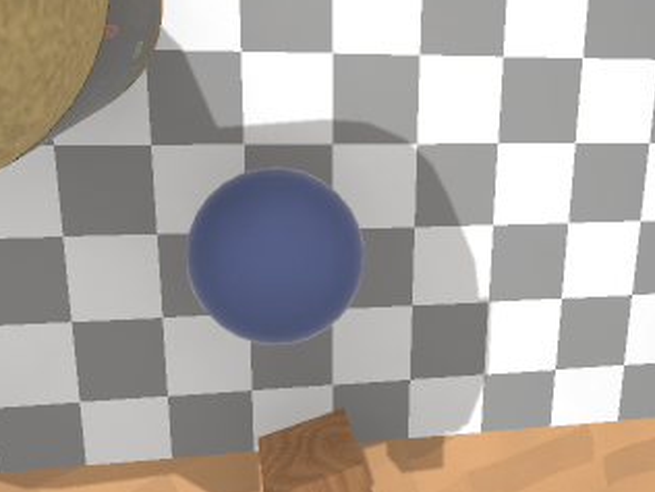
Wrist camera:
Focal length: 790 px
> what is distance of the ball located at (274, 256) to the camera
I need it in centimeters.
16.0
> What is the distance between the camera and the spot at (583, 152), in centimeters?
20.5
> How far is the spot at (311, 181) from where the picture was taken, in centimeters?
17.2
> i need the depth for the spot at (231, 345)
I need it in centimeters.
20.5
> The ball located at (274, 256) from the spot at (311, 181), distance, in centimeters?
2.1
